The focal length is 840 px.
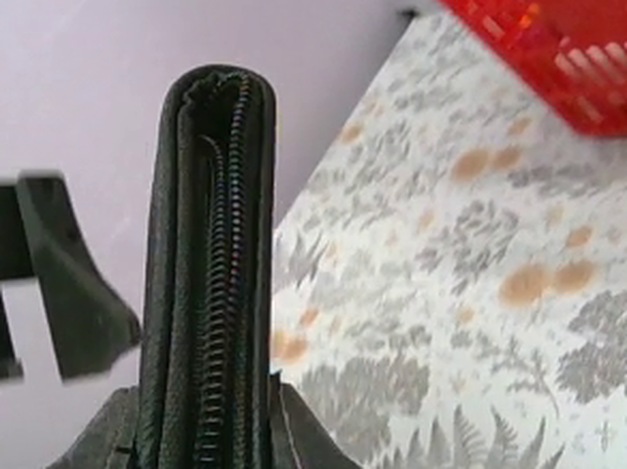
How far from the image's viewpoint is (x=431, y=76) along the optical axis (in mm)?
979

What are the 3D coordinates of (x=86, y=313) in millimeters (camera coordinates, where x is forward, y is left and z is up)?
(340, 94, -33)

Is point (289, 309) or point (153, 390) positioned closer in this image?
point (153, 390)

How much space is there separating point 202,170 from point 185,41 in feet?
2.815

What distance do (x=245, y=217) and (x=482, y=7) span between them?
1.756 ft

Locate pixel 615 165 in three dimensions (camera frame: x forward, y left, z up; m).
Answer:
(0.696, -0.235, 0.052)

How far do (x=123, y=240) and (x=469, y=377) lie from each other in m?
0.443

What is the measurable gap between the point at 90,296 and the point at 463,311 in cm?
42.1

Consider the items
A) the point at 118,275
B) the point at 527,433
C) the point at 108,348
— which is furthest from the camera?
the point at 118,275

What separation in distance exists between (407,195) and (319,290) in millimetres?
128

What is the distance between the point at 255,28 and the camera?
1.023m

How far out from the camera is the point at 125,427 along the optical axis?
116mm

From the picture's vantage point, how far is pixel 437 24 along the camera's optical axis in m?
1.043

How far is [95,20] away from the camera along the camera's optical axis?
0.901 meters

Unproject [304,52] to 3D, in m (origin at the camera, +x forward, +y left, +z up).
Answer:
(1.066, 0.013, 0.224)

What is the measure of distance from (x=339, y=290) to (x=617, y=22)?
35.5 centimetres

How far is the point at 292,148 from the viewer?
1057 millimetres

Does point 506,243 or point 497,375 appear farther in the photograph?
point 506,243

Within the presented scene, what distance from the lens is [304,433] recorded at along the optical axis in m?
0.115

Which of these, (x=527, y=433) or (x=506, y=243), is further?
(x=506, y=243)

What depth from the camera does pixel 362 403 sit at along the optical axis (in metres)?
0.704

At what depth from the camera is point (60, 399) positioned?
2.903 feet

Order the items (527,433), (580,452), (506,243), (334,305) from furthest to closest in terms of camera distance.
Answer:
(334,305)
(506,243)
(527,433)
(580,452)
